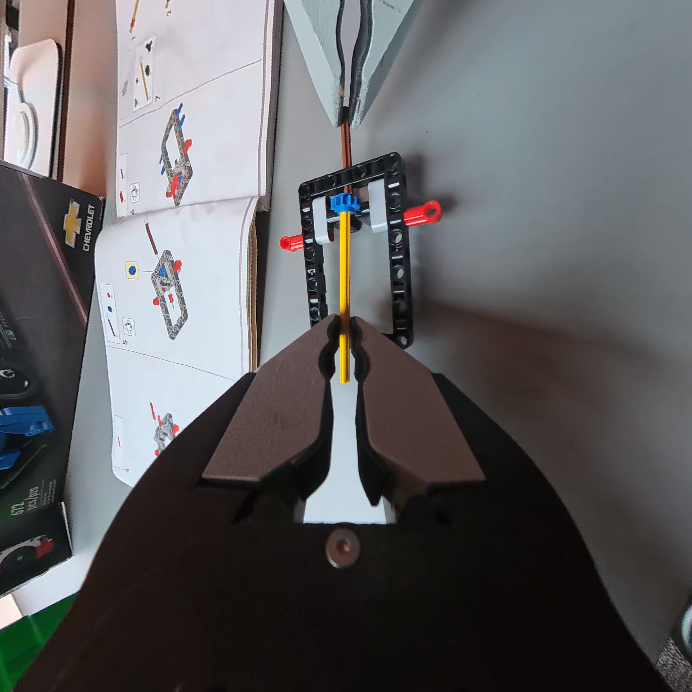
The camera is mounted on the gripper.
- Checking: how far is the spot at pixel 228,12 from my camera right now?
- 20.0 cm
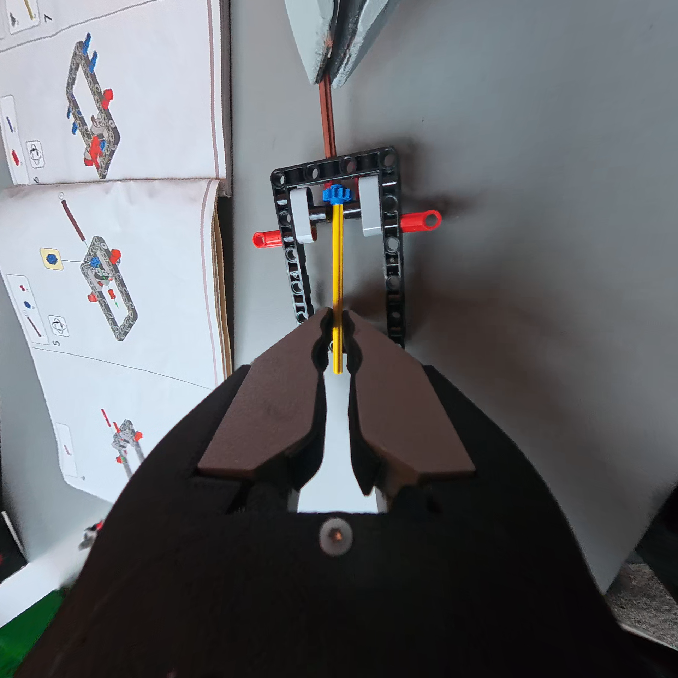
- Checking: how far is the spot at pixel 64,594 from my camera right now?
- 32.0 cm
